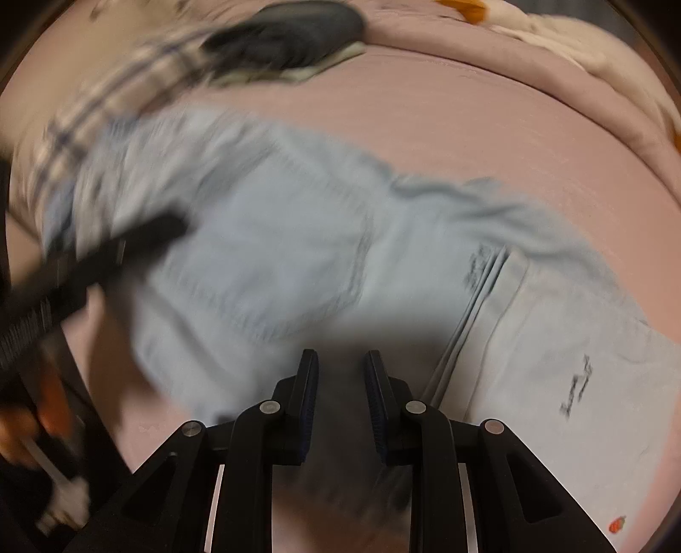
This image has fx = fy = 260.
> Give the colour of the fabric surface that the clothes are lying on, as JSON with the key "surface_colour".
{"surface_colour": "pink"}
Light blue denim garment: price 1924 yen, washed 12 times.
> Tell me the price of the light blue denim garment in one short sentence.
The light blue denim garment's price is 1924 yen.
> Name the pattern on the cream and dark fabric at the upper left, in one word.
Plaid
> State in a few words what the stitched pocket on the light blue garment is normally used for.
holding small items
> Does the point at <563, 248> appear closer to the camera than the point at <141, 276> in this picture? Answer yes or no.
Yes
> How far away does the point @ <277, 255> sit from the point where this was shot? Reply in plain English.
The depth is 15.4 cm.
